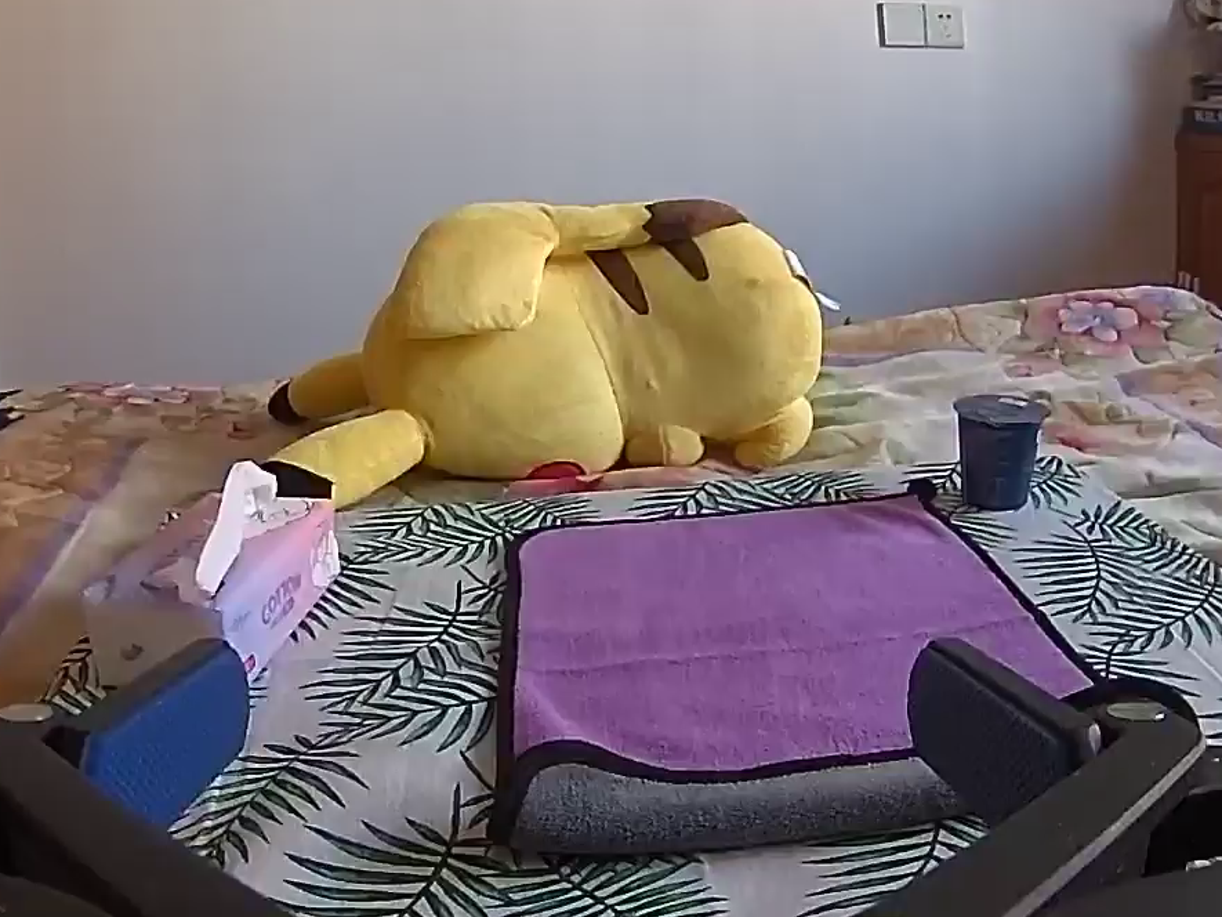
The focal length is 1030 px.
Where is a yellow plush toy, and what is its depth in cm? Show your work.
Location: (591, 339)
Opposite edges: (361, 342), (821, 338)
Apparent span = √((821 - 361)² + (342 - 338)²) = 460 px
True span ≈ 37.6 cm
Depth = focal length · true span / apparent span = 1030 · 37.6 / 460 = 84.2 cm
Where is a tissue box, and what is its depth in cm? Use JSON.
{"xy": [239, 580], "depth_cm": 49.2}
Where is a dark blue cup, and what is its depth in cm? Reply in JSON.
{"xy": [999, 452], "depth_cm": 64.5}
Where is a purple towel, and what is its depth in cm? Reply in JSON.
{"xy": [757, 642], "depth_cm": 50.7}
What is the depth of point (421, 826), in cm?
38.5
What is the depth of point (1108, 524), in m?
0.619
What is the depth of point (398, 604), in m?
0.577
